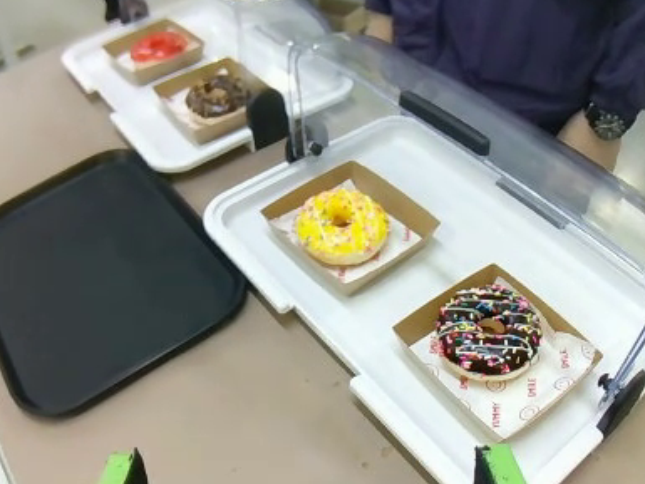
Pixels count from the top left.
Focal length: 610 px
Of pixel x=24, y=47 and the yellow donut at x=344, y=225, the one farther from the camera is pixel x=24, y=47.
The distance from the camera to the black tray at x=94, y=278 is 625 millimeters.
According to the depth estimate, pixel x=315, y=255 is 595 millimeters from the camera.
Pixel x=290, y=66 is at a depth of 647 millimeters.
